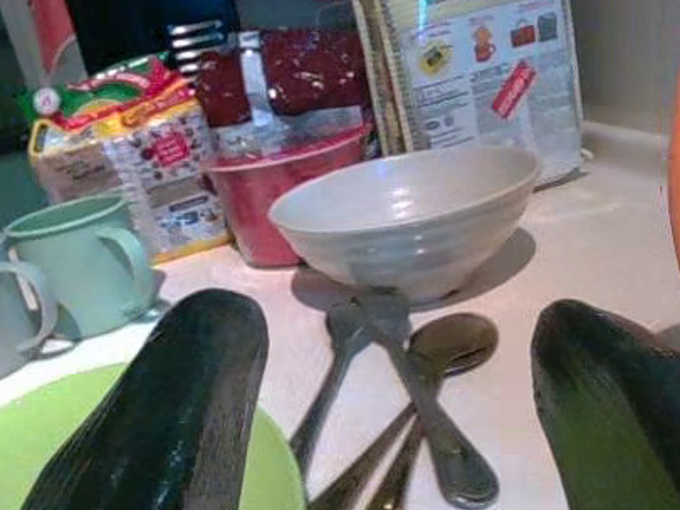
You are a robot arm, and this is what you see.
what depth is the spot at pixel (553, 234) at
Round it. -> 0.44 m
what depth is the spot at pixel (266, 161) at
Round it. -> 0.48 m
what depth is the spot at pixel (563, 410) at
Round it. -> 0.09 m
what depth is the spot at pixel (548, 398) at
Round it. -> 0.10 m
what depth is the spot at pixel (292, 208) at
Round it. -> 0.43 m
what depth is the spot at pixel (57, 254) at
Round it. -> 0.42 m
